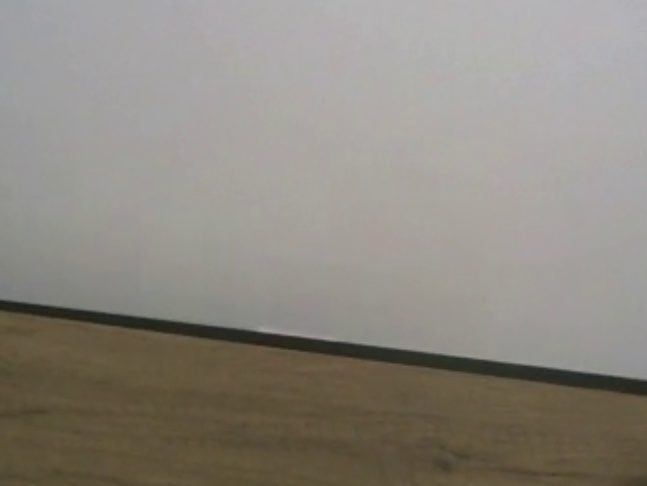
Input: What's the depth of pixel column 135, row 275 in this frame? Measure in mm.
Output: Around 578 mm.
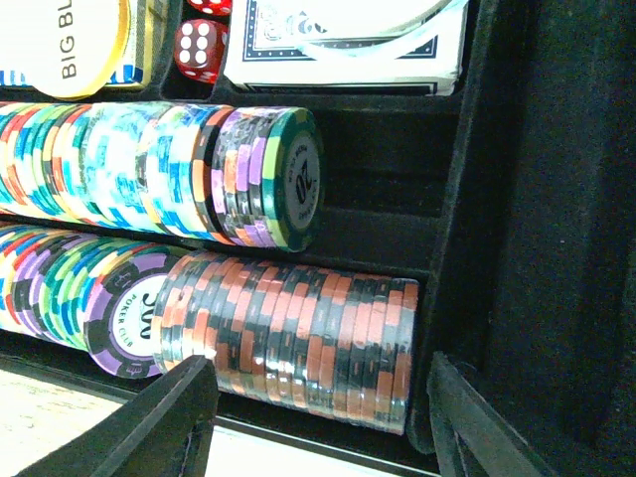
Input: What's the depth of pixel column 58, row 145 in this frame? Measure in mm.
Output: Around 109 mm.
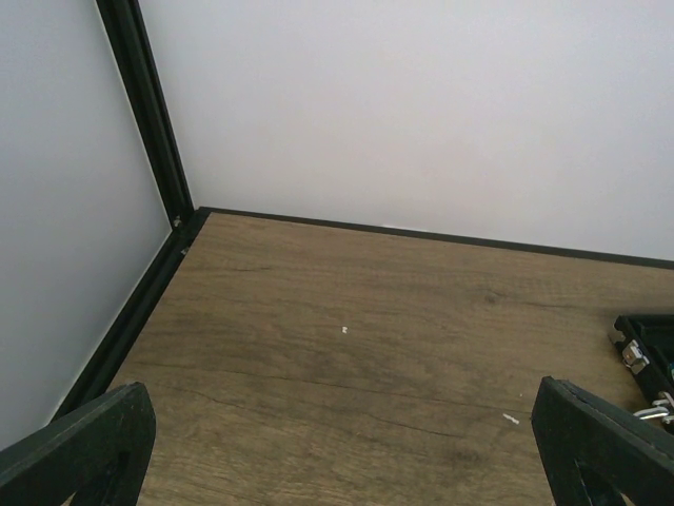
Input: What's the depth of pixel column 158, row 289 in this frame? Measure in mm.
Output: Around 503 mm.
